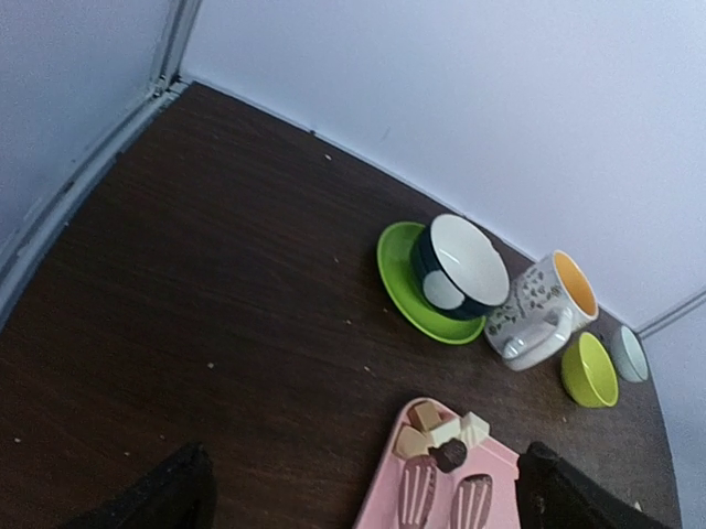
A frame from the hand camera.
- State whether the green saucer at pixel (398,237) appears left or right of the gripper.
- Right
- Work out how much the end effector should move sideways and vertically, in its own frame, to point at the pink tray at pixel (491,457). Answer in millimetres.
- Right 125 millimetres, down 210 millimetres
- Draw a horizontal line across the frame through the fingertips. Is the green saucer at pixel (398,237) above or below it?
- Above
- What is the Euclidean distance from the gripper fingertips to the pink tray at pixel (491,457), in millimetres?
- 290 millimetres
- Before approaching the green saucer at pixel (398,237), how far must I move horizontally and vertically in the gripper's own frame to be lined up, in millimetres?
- Right 36 millimetres, down 43 millimetres
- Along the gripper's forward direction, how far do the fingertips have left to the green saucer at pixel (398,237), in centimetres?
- 32.4 centimetres
